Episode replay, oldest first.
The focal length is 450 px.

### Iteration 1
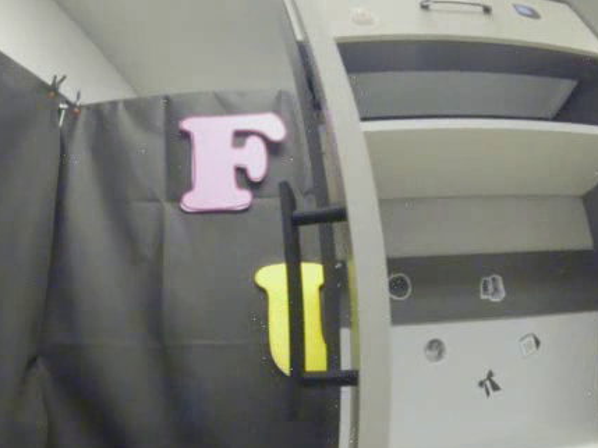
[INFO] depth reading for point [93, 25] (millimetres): 2216
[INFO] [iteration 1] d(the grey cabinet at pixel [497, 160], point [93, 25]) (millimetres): 2435

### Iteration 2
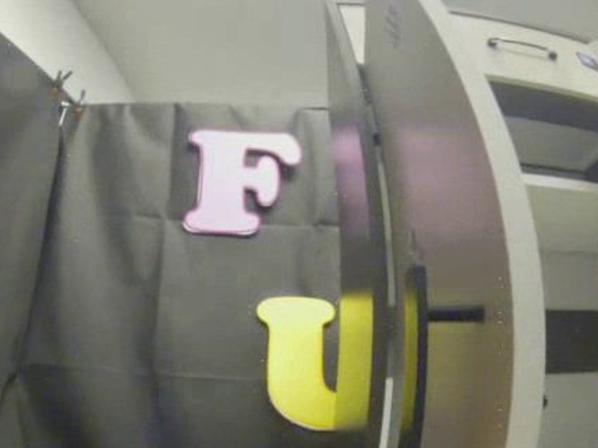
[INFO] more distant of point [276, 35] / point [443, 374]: point [276, 35]
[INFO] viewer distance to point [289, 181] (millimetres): 1265

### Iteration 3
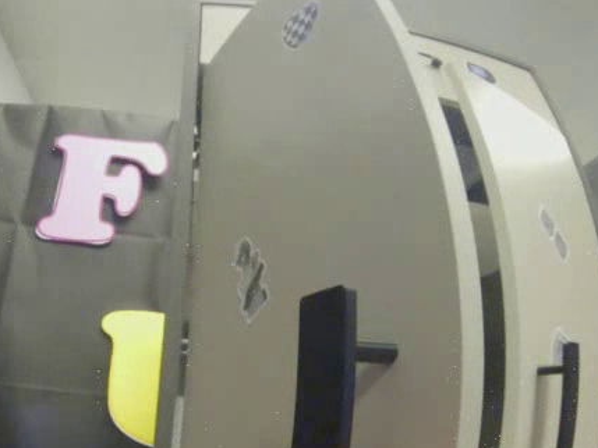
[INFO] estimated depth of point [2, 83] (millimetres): 1983
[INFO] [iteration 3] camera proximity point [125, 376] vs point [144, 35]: point [125, 376]
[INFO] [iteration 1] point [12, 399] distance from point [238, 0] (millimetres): 2387
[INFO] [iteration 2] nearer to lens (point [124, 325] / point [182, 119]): point [124, 325]
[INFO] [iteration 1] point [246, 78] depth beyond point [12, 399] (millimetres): 2195
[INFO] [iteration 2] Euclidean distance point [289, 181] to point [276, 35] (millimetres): 1548
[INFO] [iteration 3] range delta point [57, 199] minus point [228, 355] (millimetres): 715
